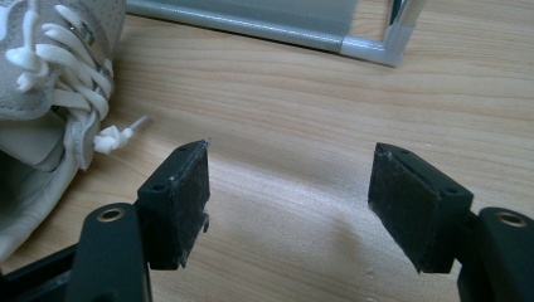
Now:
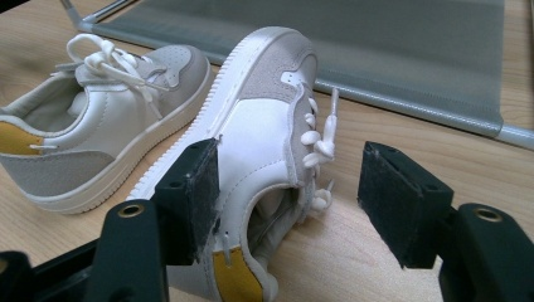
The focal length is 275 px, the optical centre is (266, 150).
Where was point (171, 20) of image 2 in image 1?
out of view
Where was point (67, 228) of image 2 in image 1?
out of view
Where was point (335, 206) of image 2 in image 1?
[151, 147]
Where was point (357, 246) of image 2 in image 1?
hidden
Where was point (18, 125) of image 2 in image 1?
out of view
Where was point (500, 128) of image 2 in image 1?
[342, 41]
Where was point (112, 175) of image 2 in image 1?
out of view
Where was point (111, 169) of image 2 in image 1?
out of view
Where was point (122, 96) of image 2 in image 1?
out of view
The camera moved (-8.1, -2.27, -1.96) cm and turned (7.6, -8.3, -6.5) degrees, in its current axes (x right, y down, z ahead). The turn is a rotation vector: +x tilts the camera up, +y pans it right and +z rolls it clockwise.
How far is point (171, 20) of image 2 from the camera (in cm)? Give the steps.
Match in image 1: out of view, so can't triangulate
Depth ≈ 32.9 cm
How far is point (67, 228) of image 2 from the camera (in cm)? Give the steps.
Match in image 1: out of view, so can't triangulate
Depth ≈ 17.1 cm
